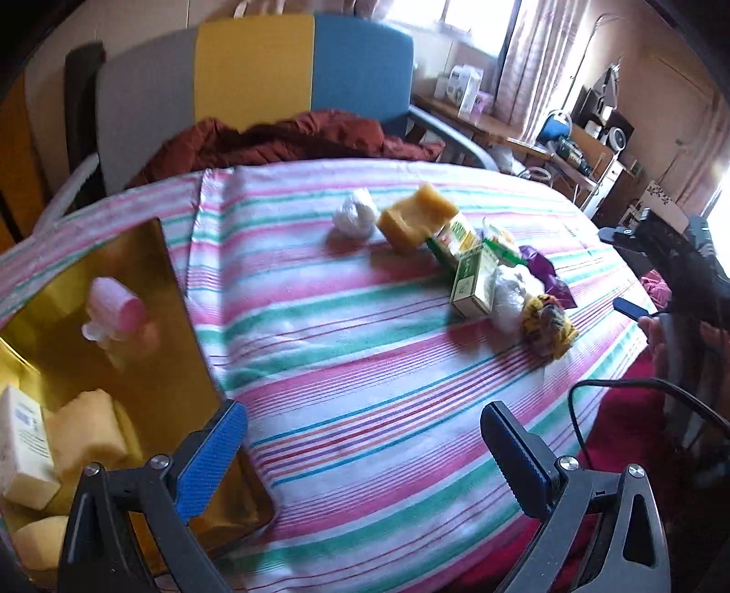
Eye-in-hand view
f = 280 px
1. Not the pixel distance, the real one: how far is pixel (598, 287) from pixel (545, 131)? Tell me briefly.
That's roughly 1669 mm.
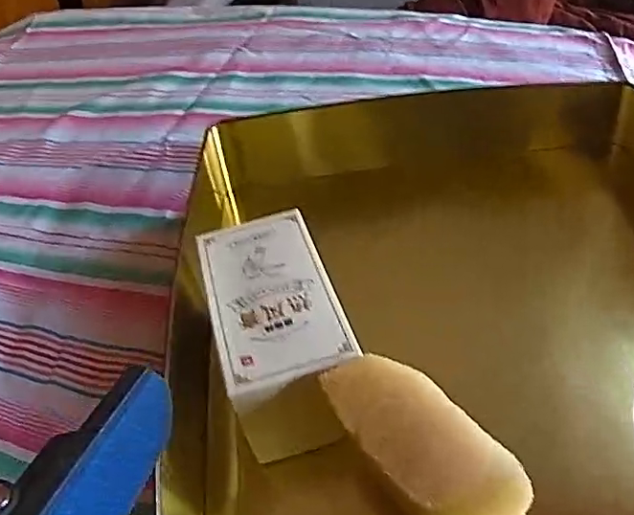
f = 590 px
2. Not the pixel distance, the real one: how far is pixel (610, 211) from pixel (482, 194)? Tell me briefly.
That's roughly 80 mm.
